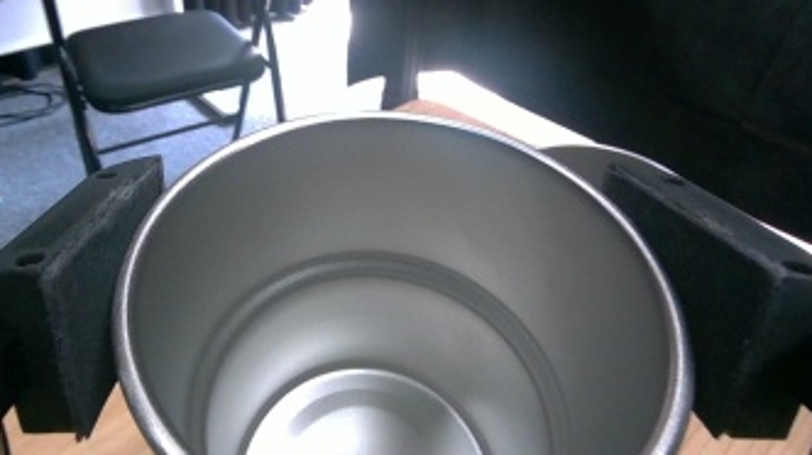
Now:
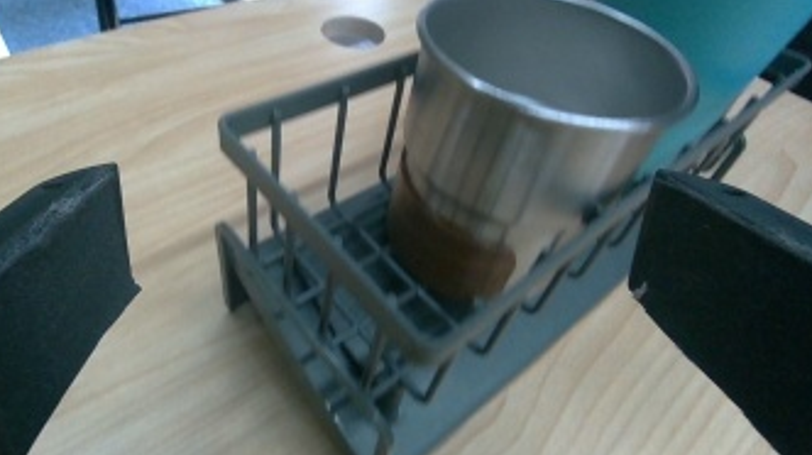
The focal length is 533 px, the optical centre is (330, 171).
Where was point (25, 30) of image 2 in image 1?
[10, 164]
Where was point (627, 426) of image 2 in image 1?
out of view
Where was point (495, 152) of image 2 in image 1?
out of view
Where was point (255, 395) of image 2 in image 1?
out of view
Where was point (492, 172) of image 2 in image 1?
out of view
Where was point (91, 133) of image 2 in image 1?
hidden
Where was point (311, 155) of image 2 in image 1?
hidden
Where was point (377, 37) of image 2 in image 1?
hidden
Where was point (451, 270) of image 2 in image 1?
out of view
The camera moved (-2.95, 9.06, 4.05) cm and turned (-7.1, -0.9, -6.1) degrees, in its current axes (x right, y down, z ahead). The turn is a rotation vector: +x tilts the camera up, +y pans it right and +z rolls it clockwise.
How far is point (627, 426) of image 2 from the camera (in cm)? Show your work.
Same point in image 1: out of view, so can't triangulate
Estimated depth ~ 20.4 cm
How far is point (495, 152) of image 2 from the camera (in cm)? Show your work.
Same point in image 1: out of view, so can't triangulate
Estimated depth ~ 13.8 cm
